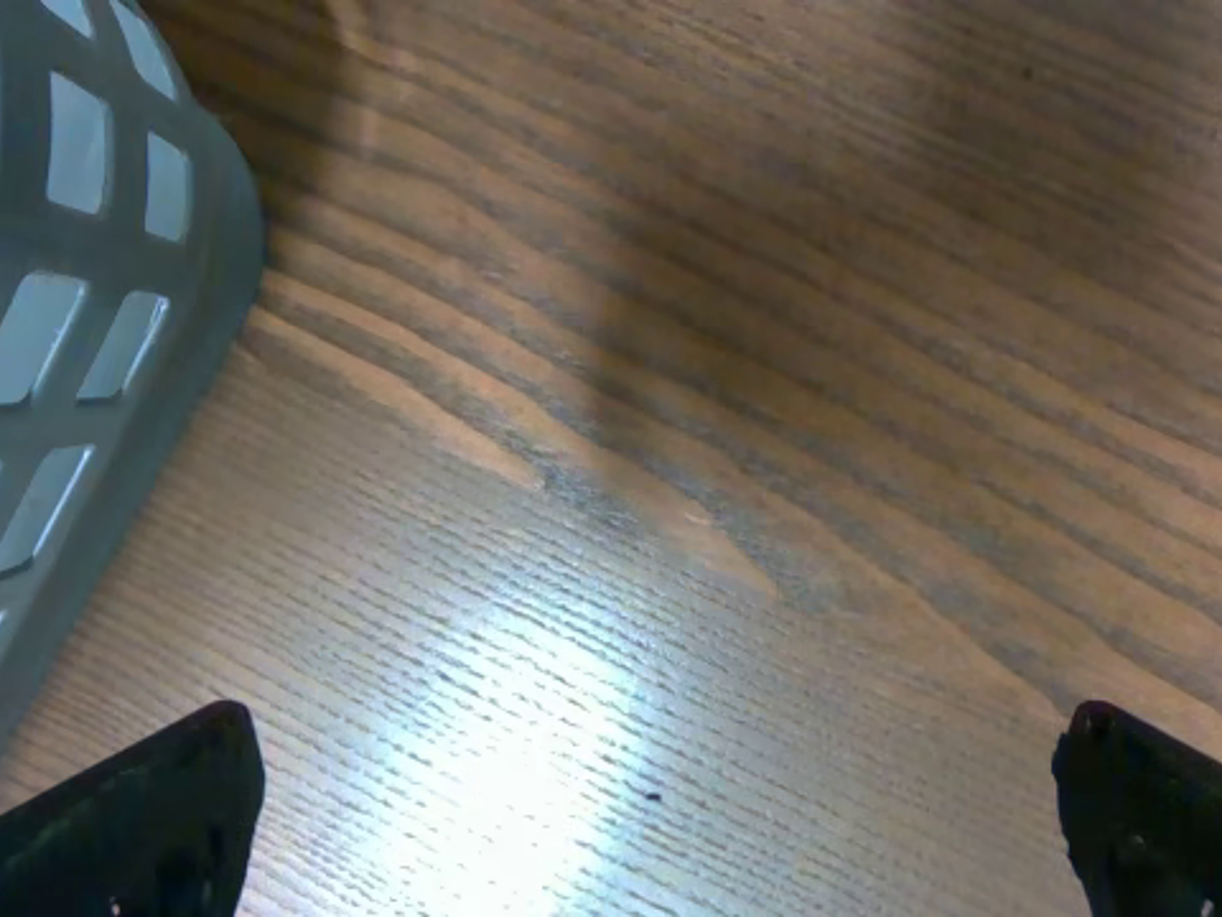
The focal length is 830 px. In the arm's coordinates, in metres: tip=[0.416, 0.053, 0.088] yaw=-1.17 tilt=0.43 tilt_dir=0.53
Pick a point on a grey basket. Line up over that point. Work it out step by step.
Grey basket: at (47, 207)
Where the gripper would land: (673, 591)
Error right in the image ~ -0.089 m
Error up in the image ~ 0.069 m
Image right, in the arm's axes = (cos(yaw), sin(yaw)) = (cos(-1.17), sin(-1.17)) = (0.390, -0.921)
Image up, in the arm's axes = (-sin(yaw), cos(yaw)) = (0.921, 0.390)
Move = error right * image right + error up * image up = -0.089 * (0.390, -0.921) + 0.069 * (0.921, 0.390) = (0.029, 0.109) m
New position = tip + move = (0.416, 0.053) + (0.029, 0.109) = (0.445, 0.162) m
Distance to move = sqrt(0.029**2 + 0.109**2) = 0.113 m
Lined up before the move (within 0.02 m)? 0.113 >= 0.02, so no
